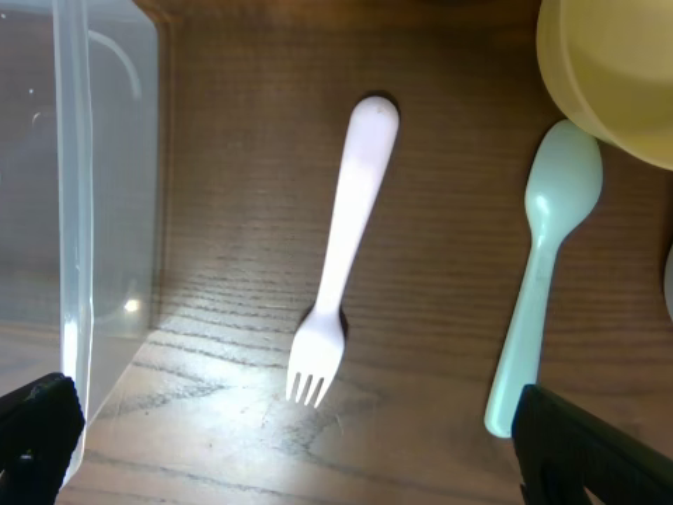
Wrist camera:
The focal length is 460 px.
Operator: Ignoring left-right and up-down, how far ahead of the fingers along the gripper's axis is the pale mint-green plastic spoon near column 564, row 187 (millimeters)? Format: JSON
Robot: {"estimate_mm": 125}
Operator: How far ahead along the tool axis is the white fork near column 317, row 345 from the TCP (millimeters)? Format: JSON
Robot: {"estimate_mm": 114}
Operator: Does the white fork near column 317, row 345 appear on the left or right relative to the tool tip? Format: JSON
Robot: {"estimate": "right"}
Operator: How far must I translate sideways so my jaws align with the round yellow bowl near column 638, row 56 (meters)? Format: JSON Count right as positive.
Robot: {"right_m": 0.15}
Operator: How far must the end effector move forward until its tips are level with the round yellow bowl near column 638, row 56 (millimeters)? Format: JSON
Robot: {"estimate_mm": 143}
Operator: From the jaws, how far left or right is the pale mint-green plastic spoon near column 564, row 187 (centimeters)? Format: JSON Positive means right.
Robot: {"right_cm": 12}
